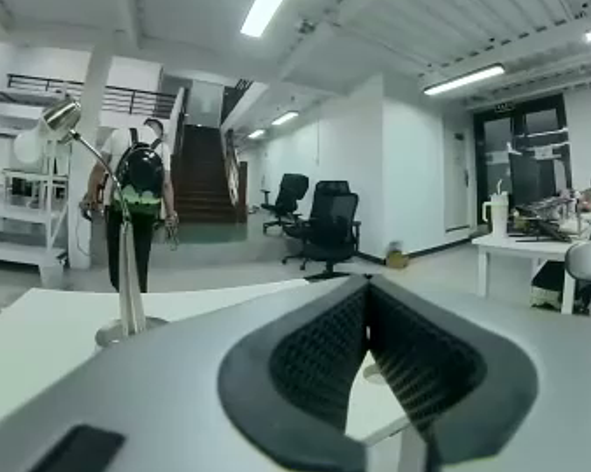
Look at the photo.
| distance camera to the point at <500, 50> (m) | 1.98 |
| measured distance the point at <500, 50> to the point at <414, 255> (m) | 3.09 |
| measured depth of the point at <414, 255> (m) | 3.71 |
| viewer distance to the point at <576, 174> (m) | 2.62 |
| closer to viewer the point at <330, 139> vs the point at <369, 164> | point at <369, 164> |
| straight-line distance the point at <330, 139> to the point at <576, 174> (m) | 4.22 |
